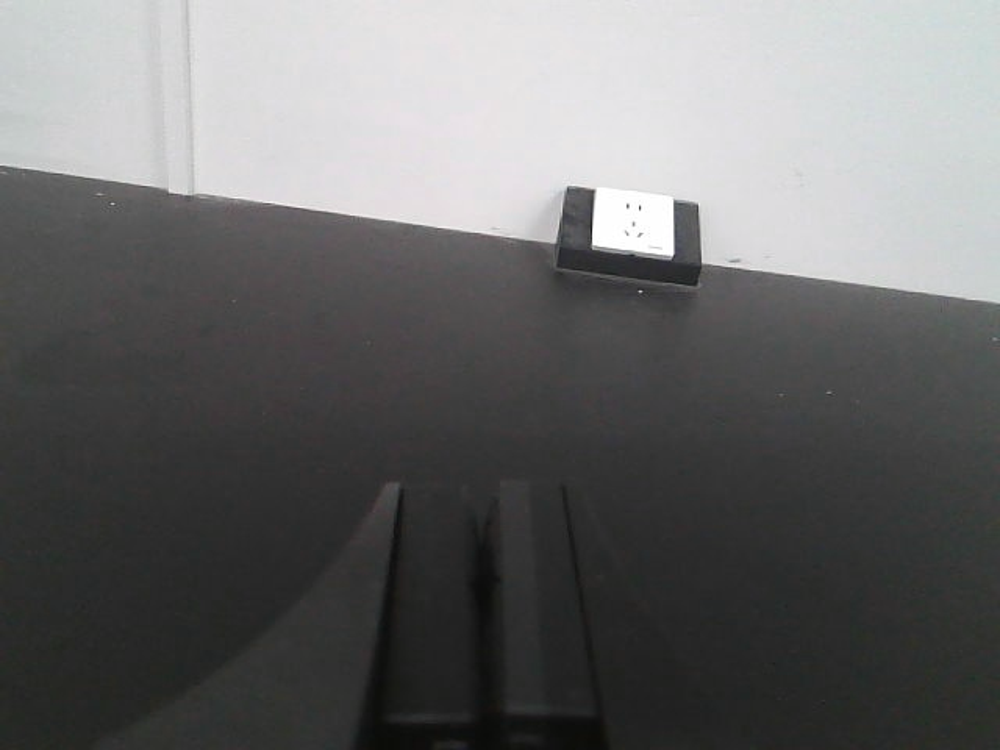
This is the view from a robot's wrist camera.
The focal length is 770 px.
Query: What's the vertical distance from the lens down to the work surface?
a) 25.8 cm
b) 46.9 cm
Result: a
